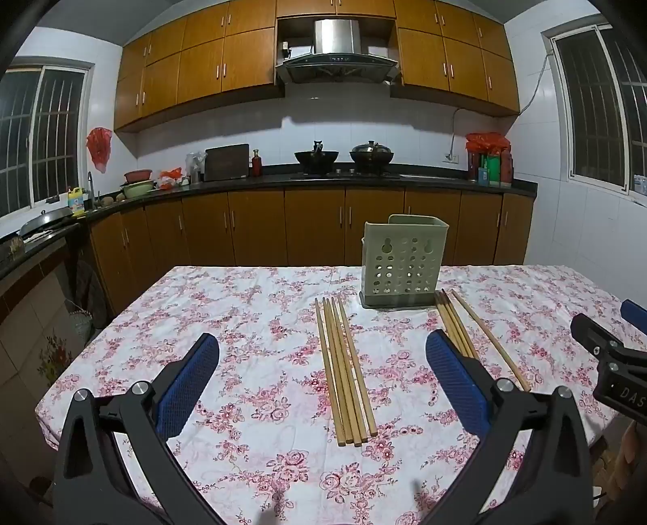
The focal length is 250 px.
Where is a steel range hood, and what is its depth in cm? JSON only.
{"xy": [338, 59], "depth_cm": 125.0}
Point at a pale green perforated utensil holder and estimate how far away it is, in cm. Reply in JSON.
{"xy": [403, 252], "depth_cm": 36.4}
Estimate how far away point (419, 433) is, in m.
0.185
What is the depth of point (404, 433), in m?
0.188
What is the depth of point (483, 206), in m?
1.465
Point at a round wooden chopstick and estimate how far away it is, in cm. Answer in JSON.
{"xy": [322, 336], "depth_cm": 33.4}
